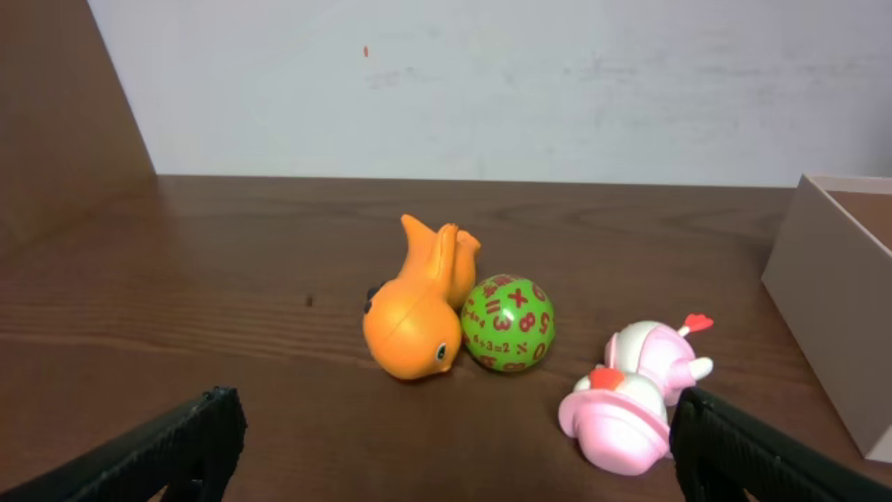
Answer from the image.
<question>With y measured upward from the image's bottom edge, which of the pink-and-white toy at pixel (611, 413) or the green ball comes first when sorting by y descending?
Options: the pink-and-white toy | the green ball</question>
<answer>the green ball</answer>
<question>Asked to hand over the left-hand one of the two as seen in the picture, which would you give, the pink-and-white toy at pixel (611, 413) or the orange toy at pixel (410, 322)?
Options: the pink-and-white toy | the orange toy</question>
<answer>the orange toy</answer>
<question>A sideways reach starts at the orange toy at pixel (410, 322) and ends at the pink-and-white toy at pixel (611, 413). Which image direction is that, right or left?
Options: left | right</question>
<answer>right</answer>
